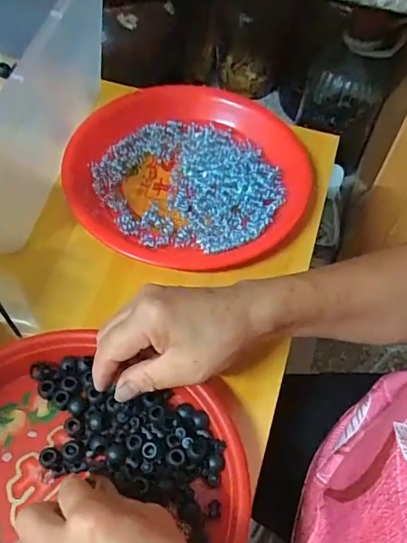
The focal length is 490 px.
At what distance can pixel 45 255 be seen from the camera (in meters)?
0.46

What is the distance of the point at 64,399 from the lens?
1.152 ft

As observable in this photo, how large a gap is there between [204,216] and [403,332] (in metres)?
0.20

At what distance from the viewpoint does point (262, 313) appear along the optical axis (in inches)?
12.65

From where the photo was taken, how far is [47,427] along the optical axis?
0.35 meters

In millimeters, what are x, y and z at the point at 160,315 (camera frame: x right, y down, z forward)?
(-28, 31, 299)

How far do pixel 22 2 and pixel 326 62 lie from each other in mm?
836

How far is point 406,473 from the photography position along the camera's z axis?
0.765 ft

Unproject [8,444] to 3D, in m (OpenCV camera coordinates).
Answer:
(-0.147, 0.133, 0.340)

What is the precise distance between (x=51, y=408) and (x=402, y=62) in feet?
3.01

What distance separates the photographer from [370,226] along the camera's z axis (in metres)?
0.89

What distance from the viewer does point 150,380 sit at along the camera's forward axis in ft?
1.03

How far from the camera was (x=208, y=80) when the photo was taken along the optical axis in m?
1.41

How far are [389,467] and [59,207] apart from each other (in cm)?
37.2

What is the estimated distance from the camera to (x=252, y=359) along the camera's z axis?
0.39 m

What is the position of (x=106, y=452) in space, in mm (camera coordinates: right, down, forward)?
(-71, 133, 330)
